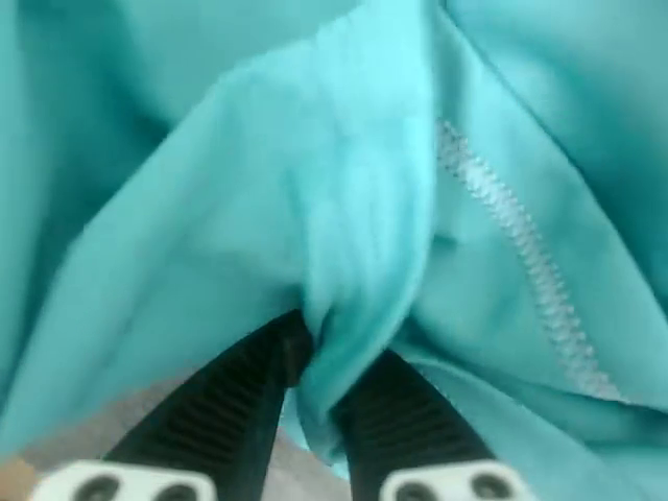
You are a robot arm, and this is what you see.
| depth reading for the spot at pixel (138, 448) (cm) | 8 |
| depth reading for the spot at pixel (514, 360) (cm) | 13 |
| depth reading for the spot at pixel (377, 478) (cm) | 8 |
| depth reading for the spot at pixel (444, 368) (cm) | 13 |
